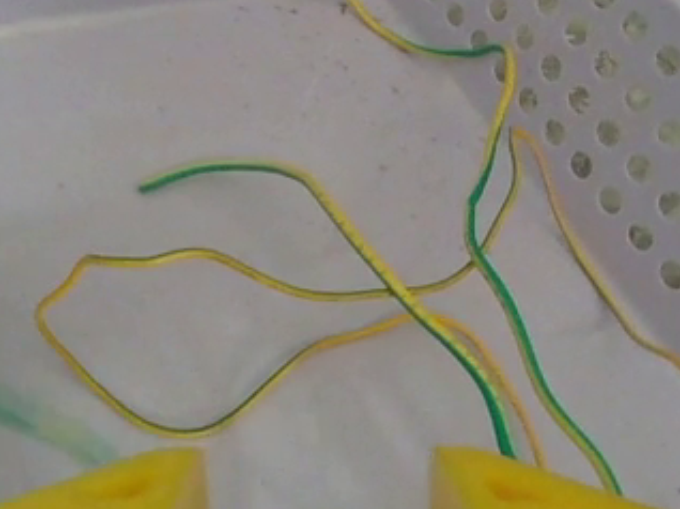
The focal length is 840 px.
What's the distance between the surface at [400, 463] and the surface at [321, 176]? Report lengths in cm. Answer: 9.0 cm
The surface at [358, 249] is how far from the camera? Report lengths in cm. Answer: 24.0 cm
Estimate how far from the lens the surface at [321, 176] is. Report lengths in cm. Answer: 25.9 cm
